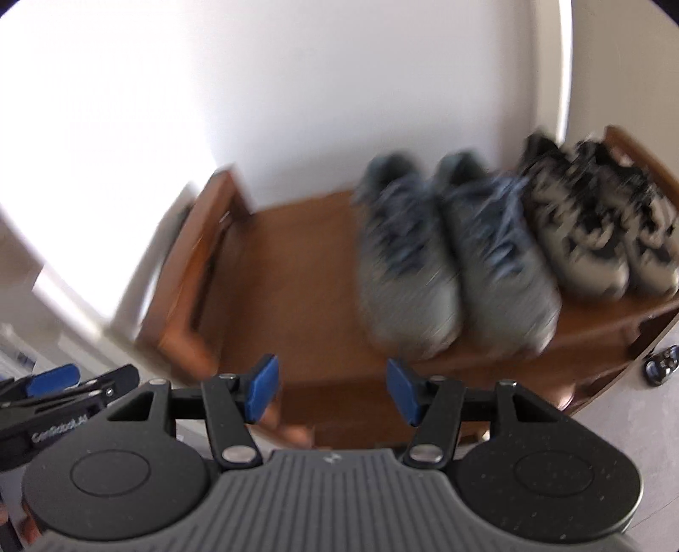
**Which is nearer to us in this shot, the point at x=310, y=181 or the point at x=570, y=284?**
the point at x=570, y=284

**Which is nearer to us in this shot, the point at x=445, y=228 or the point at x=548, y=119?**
the point at x=445, y=228

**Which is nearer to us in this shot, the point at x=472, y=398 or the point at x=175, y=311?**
the point at x=472, y=398

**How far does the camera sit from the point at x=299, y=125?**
about 48.3 centimeters

